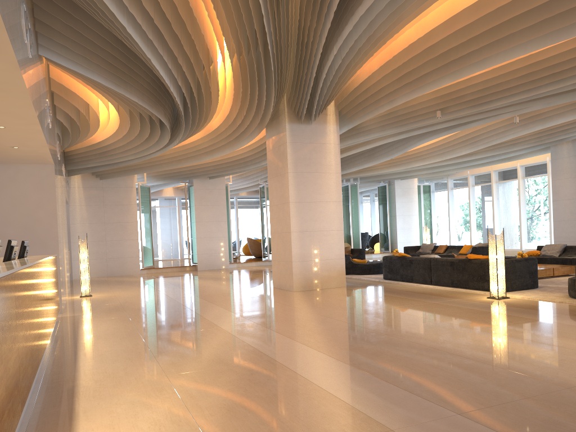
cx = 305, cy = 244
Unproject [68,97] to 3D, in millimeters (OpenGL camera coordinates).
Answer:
(-4339, 2706, -9135)

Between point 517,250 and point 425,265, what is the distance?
10896mm

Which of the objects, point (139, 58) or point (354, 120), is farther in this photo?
point (354, 120)

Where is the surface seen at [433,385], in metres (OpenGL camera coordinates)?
(0.96, -1.06, -3.76)

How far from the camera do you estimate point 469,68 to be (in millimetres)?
7612

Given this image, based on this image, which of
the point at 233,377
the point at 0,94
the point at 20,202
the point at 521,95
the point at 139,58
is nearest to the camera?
the point at 233,377

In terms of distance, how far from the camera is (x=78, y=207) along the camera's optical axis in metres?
17.8

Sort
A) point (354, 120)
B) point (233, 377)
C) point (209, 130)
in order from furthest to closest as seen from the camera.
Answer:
point (209, 130)
point (354, 120)
point (233, 377)

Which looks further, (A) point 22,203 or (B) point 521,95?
(B) point 521,95

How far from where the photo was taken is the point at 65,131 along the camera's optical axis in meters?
12.5

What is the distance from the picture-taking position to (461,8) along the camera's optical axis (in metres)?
6.29

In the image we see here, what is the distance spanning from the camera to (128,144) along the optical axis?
13.2m

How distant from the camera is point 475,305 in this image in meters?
7.55

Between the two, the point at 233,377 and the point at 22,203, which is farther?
the point at 22,203

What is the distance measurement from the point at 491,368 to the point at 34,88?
5298mm

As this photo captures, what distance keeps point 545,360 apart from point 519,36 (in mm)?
4472

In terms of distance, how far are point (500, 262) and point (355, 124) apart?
14.8ft

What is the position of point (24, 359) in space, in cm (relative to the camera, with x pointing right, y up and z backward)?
(-185, -76, -329)

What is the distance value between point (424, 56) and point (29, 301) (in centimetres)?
645

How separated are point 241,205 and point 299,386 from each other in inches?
959

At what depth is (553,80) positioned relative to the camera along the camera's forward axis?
8432mm

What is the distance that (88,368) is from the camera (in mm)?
4746

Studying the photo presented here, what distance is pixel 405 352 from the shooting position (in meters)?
4.80
